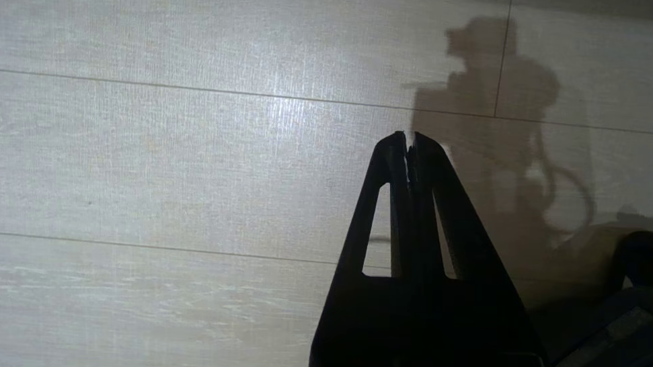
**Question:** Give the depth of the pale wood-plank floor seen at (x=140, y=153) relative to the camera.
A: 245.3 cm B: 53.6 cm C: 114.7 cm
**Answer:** B

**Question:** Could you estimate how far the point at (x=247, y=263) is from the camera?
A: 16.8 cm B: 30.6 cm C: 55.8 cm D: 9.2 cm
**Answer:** C

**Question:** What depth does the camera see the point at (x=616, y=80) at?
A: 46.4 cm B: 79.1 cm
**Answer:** A

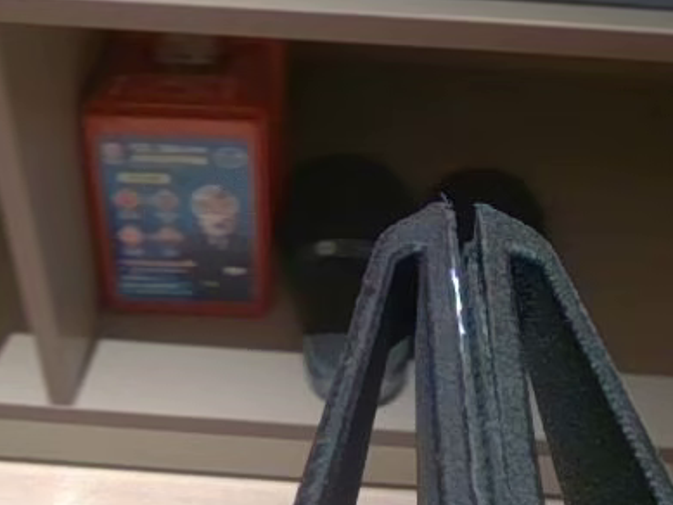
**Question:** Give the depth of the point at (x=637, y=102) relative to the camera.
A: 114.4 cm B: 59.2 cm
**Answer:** A

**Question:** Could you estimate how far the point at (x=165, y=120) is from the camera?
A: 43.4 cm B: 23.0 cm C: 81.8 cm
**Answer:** C

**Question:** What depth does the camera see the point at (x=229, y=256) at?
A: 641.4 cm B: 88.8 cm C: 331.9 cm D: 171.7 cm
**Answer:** B

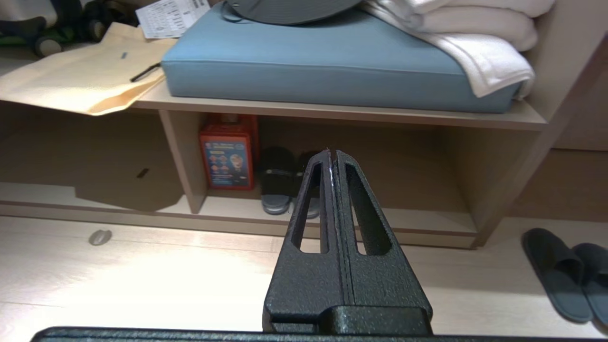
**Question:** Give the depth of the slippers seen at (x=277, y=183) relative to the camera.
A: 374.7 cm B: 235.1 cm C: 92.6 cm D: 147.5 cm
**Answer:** C

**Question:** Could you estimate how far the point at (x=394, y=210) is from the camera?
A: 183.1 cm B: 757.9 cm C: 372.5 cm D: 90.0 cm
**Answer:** D

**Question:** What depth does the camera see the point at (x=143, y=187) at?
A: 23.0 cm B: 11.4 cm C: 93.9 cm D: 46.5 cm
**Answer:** C

